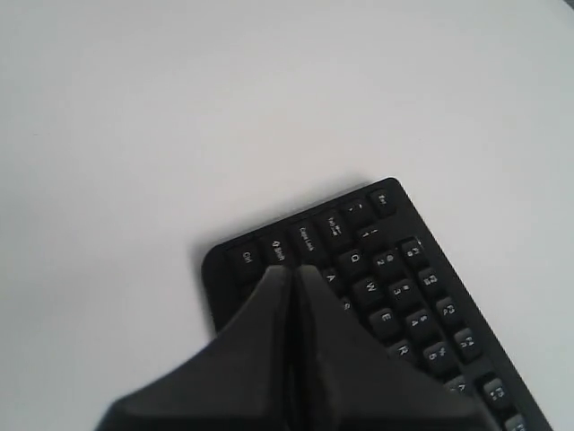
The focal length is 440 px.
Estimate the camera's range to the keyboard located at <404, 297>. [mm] 256 millimetres
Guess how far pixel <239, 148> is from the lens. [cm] 31.4 centimetres
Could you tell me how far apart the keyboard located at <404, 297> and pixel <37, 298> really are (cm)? 20.9 centimetres
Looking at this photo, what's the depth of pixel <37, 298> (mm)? 253 millimetres
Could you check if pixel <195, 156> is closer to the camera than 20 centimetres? Nope
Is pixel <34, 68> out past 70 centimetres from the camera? Nope
